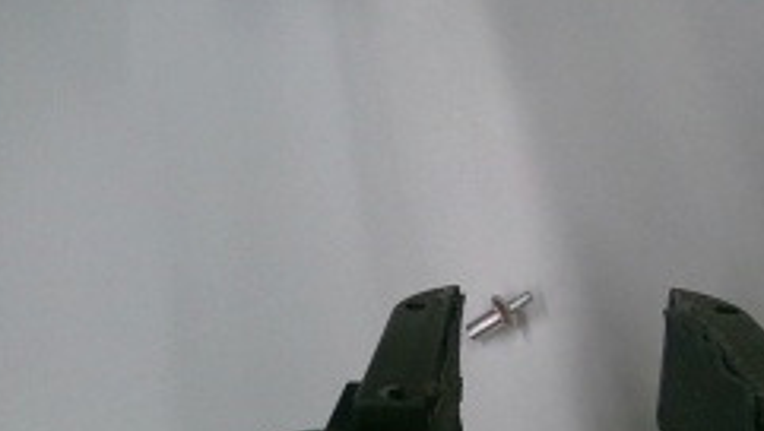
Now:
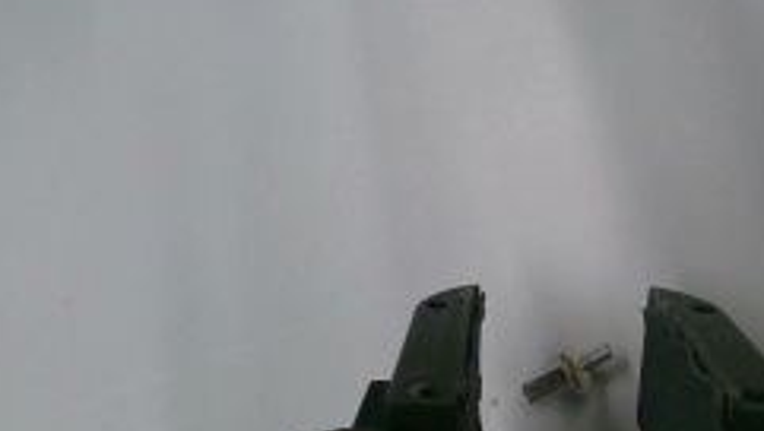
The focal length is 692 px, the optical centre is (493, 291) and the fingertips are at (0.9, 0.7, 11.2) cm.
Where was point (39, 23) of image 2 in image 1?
[80, 63]
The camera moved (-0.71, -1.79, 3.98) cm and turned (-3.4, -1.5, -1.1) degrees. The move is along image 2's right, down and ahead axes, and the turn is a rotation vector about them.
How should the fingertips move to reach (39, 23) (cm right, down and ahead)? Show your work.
Match in image 1: (80, 63)
Lens distortion: small
With the camera's turn undone = (80, 63) rotated by (3.4, 1.5, 1.1) degrees = (100, 13)
Parallax in x = 100 - 39 = 61 px
Pixels from centre = 100 - 493 = -393 px
Depth = (focal length * move right - pixels from centre * move ahead) / parallax = (692 * (-0.71) - (-393) * 3.98) / 61 = (-491.32 - (-1564.14)) / 61 = 1072.82 / 61 = 17.6 cm
Right of the camera ~ -11.7 cm
Down from the camera ~ -6.9 cm
Offset = (right, down, depth) - fingertips = (-11.7, -6.9, 17.6) - (0.9, 0.7, 11.2) = (-12.6, -7.6, 6.4) cm
Is that point where the fingertips would close? no
